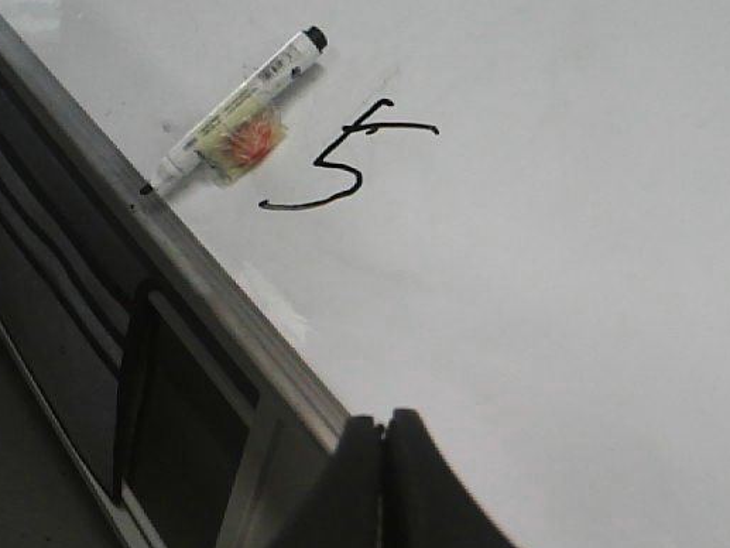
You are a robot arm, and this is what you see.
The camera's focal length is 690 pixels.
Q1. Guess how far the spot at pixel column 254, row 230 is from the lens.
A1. about 37.7 centimeters

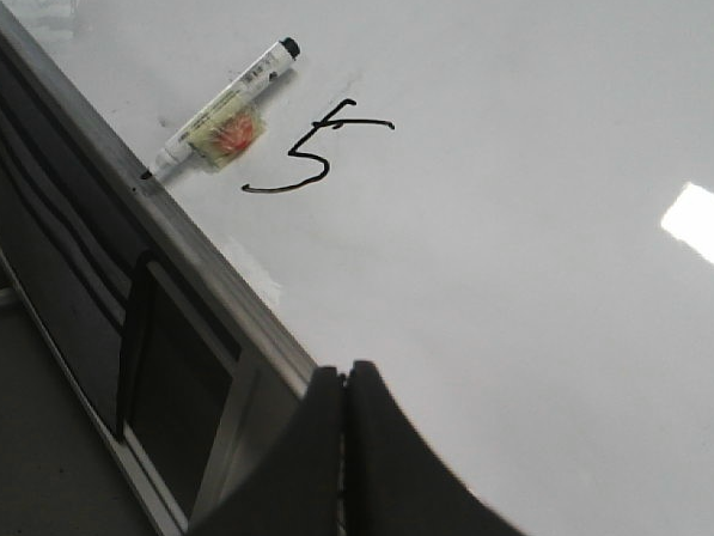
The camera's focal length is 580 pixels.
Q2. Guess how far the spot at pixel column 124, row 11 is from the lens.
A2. about 47.1 centimeters

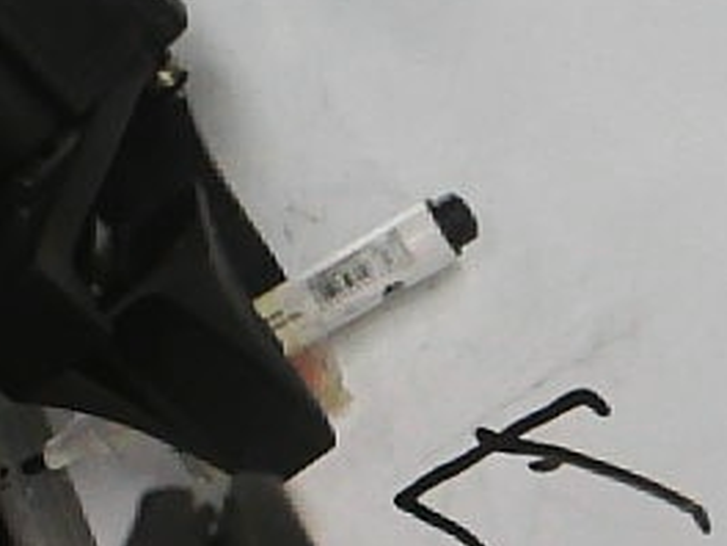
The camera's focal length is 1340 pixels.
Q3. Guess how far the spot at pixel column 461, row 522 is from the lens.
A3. about 31.3 centimeters

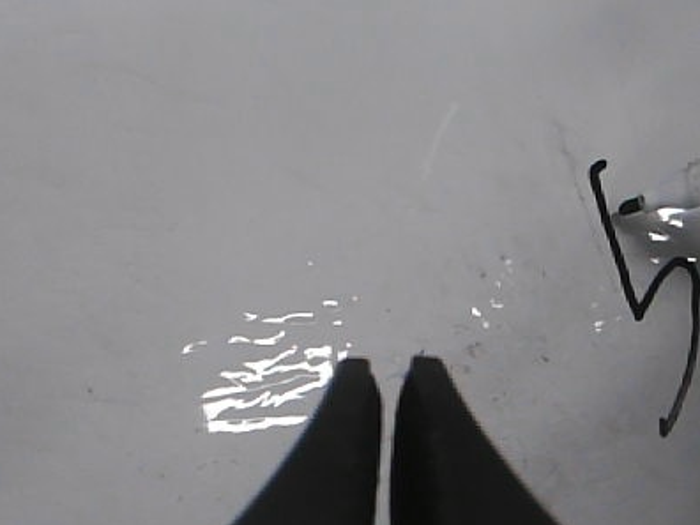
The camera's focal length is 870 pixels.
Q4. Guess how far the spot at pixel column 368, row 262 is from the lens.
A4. about 24.7 centimeters

